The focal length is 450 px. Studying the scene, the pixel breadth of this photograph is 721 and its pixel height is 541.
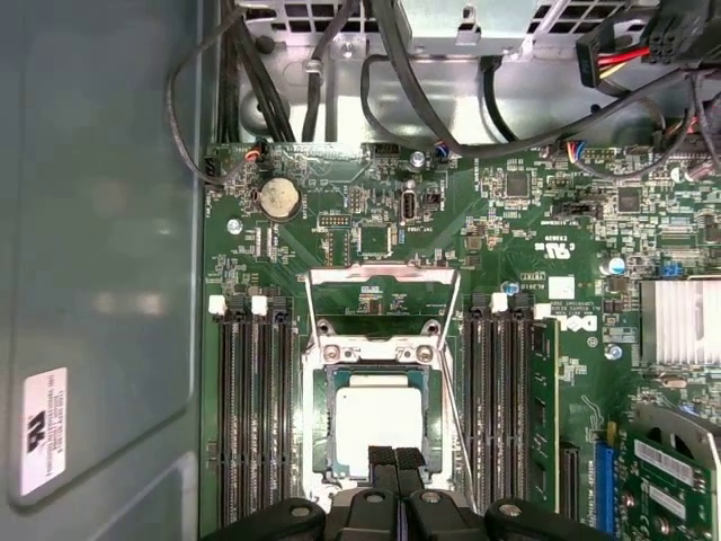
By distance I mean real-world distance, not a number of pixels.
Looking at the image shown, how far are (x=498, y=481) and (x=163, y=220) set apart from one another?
203 millimetres

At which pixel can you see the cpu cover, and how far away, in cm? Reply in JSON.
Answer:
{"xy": [384, 275], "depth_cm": 22.7}

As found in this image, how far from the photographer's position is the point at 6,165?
10.5 cm

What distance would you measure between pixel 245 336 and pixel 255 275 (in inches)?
1.24

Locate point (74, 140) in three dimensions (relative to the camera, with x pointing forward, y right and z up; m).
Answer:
(0.131, -0.085, 0.041)

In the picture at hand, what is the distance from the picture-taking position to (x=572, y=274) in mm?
229

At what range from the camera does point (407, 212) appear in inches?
8.65

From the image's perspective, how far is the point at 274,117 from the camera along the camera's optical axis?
0.244m

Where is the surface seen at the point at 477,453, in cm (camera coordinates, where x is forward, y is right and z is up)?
(22.4, 5.9, -8.9)

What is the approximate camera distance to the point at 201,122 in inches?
8.99

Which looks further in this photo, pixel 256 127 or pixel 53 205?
pixel 256 127

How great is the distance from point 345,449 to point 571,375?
0.121 m

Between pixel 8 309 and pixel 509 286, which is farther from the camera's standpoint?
pixel 509 286

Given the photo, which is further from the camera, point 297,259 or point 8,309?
point 297,259

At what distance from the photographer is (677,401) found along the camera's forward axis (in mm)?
225

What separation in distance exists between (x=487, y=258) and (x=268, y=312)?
0.114 meters

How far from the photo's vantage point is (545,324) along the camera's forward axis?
20.6 centimetres

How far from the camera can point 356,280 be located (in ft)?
0.731
